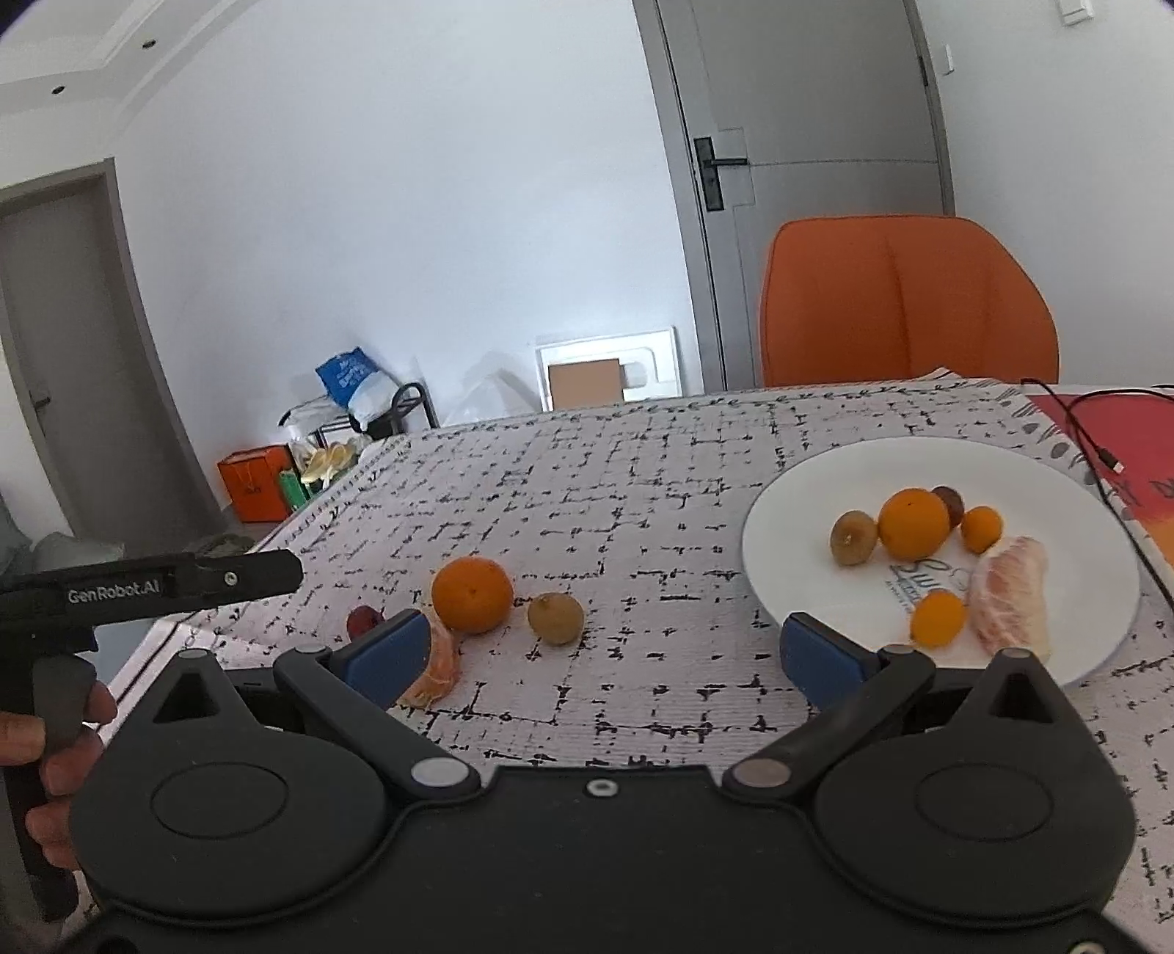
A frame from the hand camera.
sensor-to-plate distance - 30 centimetres
the dark fruit at (x=952, y=503) depth - 26 centimetres
depth at the brown fruit at (x=556, y=618) - 26 centimetres
more distant of the orange chair / the larger orange - The orange chair
the grey door depth (from camera) - 127 centimetres
